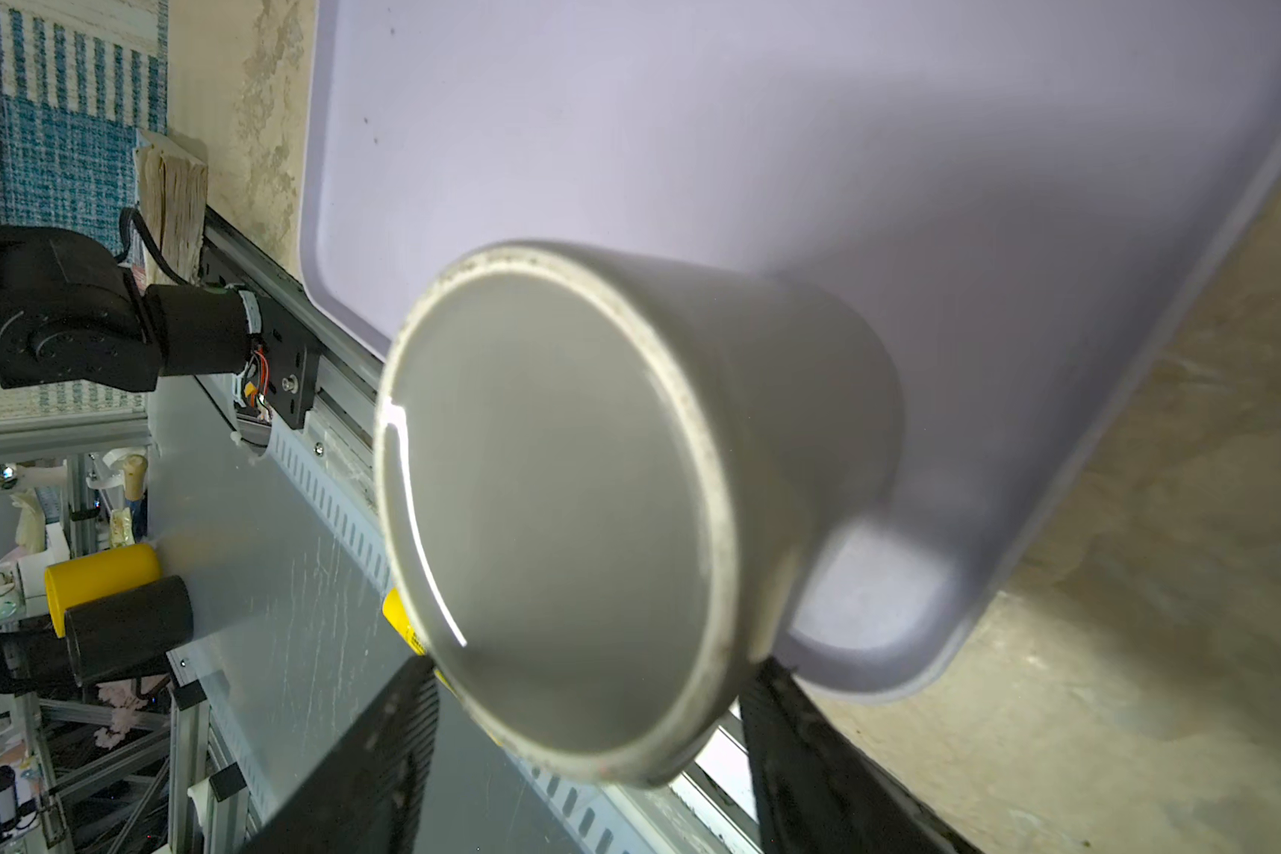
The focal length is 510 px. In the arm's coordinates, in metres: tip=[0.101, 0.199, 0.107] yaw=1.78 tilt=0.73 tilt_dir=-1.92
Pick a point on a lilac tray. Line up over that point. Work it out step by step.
Lilac tray: pixel (990, 144)
Going straight down, the gripper lands at: (586, 689)
Error right in the picture ≈ 0.055 m
Error up in the picture ≈ 0.106 m
Picture right, in the arm's axes = (cos(yaw), sin(yaw)) = (cos(1.78), sin(1.78)) = (-0.208, 0.978)
Picture up, in the arm's axes = (-sin(yaw), cos(yaw)) = (-0.978, -0.208)
Move = error right * picture right + error up * picture up = 0.055 * (-0.208, 0.978) + 0.106 * (-0.978, -0.208) = (-0.115, 0.032) m
New position = tip + move = (0.101, 0.199) + (-0.115, 0.032) = (-0.014, 0.231) m
Length of the move = sqrt((-0.115)^2 + 0.032^2) = 0.119 m
Already lined up (within 0.02 m)? 0.119 >= 0.02, so no
